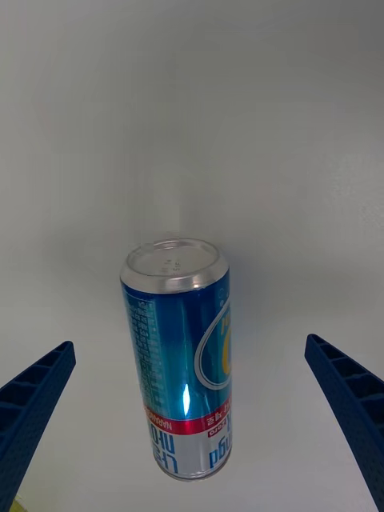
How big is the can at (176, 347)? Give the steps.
True size ~ 13.9 cm
Endpoints: (174, 240), (180, 478)
Size in pixels = sqrt((180 - 174)**2 + (478 - 240)**2) = 238 px
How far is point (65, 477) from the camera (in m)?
0.33
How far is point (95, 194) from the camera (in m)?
0.18
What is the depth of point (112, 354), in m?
0.23
